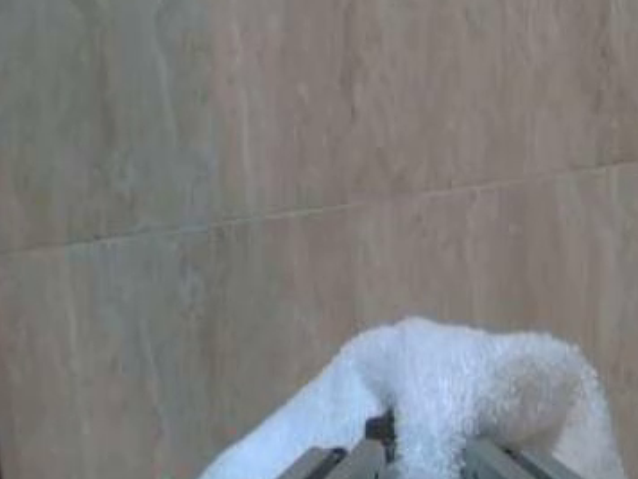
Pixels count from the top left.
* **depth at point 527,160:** 38 centimeters
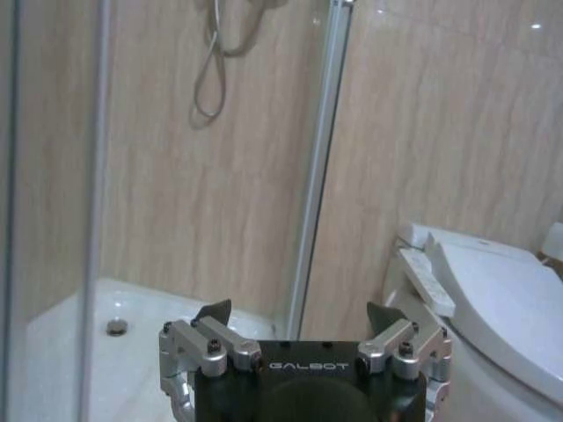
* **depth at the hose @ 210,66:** 116 centimeters
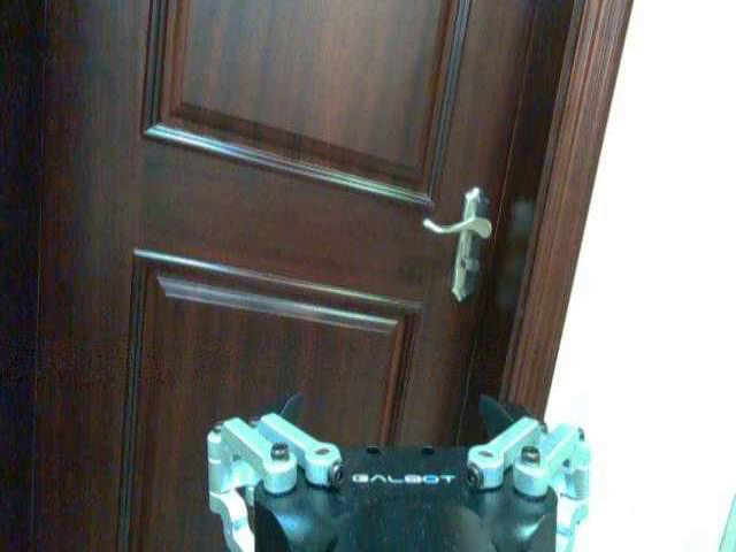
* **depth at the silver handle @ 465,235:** 65 centimeters
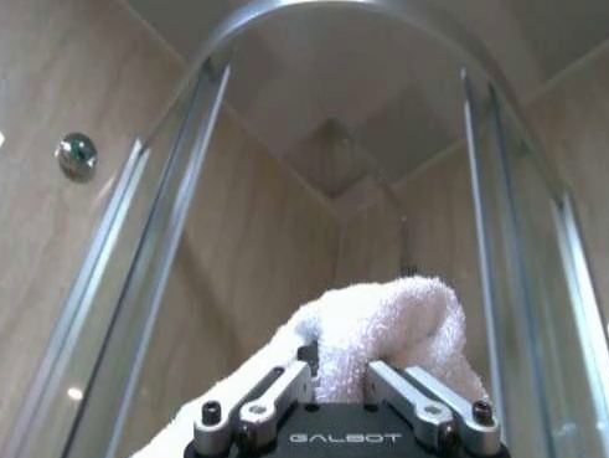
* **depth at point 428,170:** 145 centimeters
